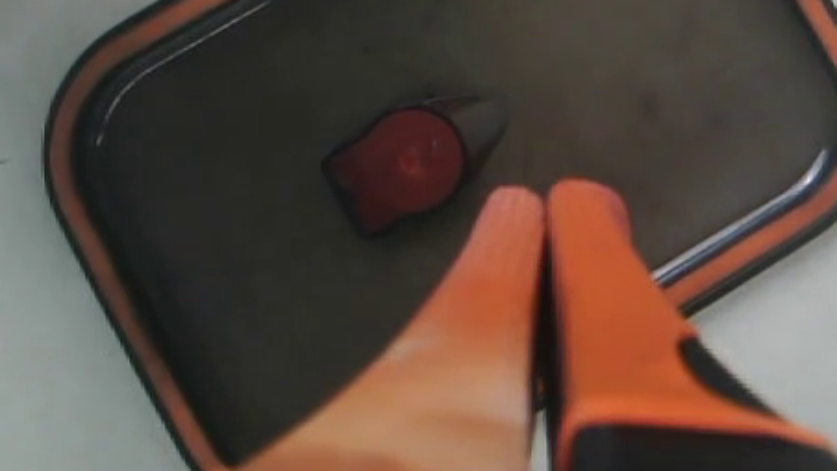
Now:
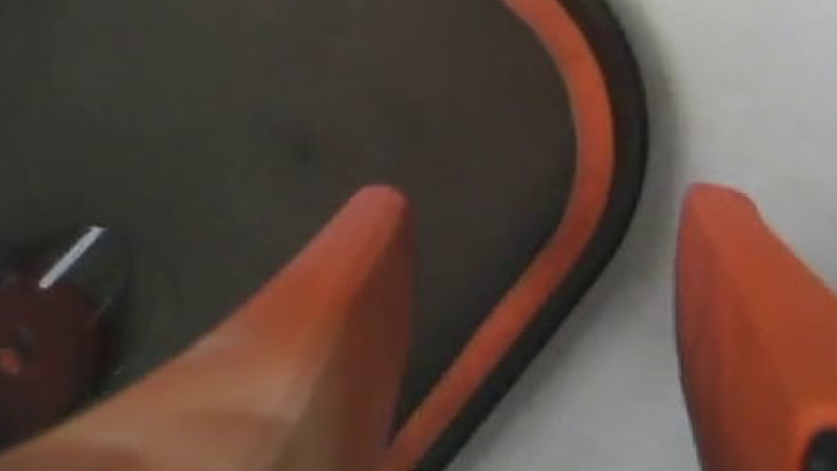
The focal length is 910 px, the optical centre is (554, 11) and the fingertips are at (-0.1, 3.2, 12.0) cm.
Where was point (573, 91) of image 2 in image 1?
out of view
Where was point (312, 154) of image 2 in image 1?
[653, 110]
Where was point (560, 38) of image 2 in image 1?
out of view
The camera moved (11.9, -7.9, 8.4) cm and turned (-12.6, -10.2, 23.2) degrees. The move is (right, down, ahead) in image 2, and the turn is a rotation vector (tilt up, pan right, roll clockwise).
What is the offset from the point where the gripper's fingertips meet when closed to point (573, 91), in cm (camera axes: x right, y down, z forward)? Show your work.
In image 1: out of view, so can't triangulate
Depth: about 15.1 cm
Right of the camera = (x - centre x) * depth / focal length = (573 - 554) * 15.1 / 910 = 0.3 cm
Down from the camera = (y - centre y) * depth / focal length = (91 - 11) * 15.1 / 910 = 1.3 cm
From the fingertips = (right, down, depth) - fingertips = (0.3, 1.3, 15.1) - (-0.1, 3.2, 12.0) = (0.4, -1.9, 3.1) cm
Between the fingers? no
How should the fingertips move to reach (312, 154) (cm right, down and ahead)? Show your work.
In image 1: (653, 110)
Lens distortion: small
With the camera's turn undone = (653, 110) rotated by (12.6, 10.2, -23.2) degrees = (811, -169)
Disparity in x = 811 - 312 = 499 px
Pixels from centre = 811 - 554 = 257 px
Depth = (focal length * move right - pixels from centre * move ahead) / disparity = (910 * 11.9 - 257 * 8.4) / 499 = (10829 - 2158.8) / 499 = 8670.2 / 499 = 17.4 cm
Right of the camera = (x - centre x) * depth / focal length = (312 - 554) * 17.4 / 910 = -4.6 cm
Down from the camera = (y - centre y) * depth / focal length = (154 - 11) * 17.4 / 910 = 2.7 cm
From the fingertips = (right, down, depth) - fingertips = (-4.6, 2.7, 17.4) - (-0.1, 3.2, 12.0) = (-4.5, -0.5, 5.4) cm
Between the fingers? no
